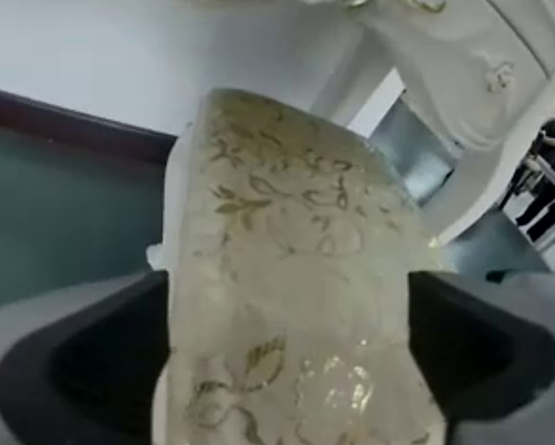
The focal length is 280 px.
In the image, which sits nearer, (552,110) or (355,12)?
(355,12)

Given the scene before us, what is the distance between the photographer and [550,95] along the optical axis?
0.752 ft

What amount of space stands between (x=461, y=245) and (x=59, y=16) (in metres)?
1.817

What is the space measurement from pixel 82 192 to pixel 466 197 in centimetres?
74.0

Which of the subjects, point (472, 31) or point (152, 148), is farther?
point (152, 148)

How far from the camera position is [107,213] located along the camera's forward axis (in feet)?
1.977

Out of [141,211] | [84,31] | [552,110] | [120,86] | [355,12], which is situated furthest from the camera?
[141,211]

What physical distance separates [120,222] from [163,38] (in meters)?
0.403

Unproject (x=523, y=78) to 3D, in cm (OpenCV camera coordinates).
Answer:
(19.9, -10.2, 16.2)

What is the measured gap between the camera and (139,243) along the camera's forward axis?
60.7 cm

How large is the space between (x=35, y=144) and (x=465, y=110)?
0.831 meters

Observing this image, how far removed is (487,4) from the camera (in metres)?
0.115

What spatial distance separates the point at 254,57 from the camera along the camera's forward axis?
550 millimetres

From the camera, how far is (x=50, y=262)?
1.638 feet

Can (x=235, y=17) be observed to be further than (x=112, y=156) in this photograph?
No

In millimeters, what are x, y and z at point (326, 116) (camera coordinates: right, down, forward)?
(115, -245, 630)

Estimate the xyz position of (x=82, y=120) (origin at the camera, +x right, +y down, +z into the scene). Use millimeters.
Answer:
(-460, -209, 572)

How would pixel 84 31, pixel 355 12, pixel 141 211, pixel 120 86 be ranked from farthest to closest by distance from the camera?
pixel 141 211, pixel 120 86, pixel 84 31, pixel 355 12

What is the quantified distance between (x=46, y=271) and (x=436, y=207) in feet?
2.263

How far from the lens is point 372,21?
0.123 meters

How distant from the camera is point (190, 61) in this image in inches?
20.77

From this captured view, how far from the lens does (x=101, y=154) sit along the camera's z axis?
65.6 centimetres

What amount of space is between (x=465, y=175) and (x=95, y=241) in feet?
2.222
